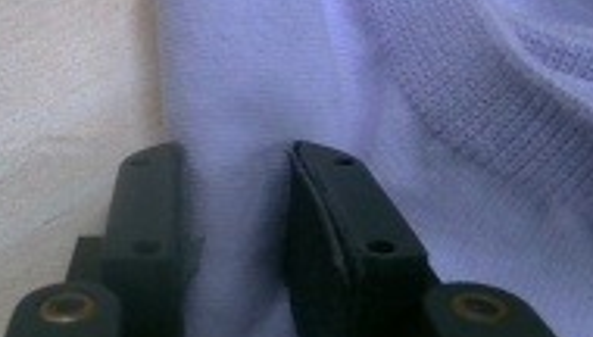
Operator: Which one's further back, the point at (407,120) or the point at (157,173)?
Options: the point at (157,173) | the point at (407,120)
Robot: the point at (407,120)
Operator: Which one's further back, the sock near (475,98) or the point at (313,319)?
Options: the point at (313,319) | the sock near (475,98)
Robot: the sock near (475,98)
Operator: Estimate depth: the point at (42,85).
Options: 6.9 centimeters | 16.2 centimeters | 10.6 centimeters | 4.5 centimeters
Robot: 10.6 centimeters
Operator: Looking at this photo, what's the depth of the point at (88,201)?
Options: 19.1 centimeters | 10.6 centimeters
Robot: 10.6 centimeters
Operator: Estimate the distance from the camera to the point at (76,92).
Options: 5.4 centimeters | 1.4 centimeters | 2.7 centimeters | 10.8 centimeters
Robot: 10.8 centimeters
